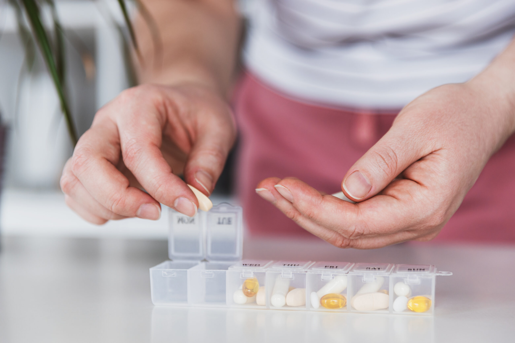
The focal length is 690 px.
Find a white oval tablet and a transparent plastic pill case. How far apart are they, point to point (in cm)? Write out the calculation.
White oval tablet: pixel (370, 301), depth ~ 35.5 cm
Transparent plastic pill case: pixel (277, 281), depth ~ 36.4 cm
Offset in the image plane ~ 4.8 cm
Depth offset = 36.4 - 35.5 = 0.9 cm
Distance = sqrt(offset in the image plane**2 + depth offset**2) = sqrt(4.8**2 + 0.9**2) = 4.9 cm
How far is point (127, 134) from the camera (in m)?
0.401
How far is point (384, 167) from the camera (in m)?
0.367
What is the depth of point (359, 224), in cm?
37.2
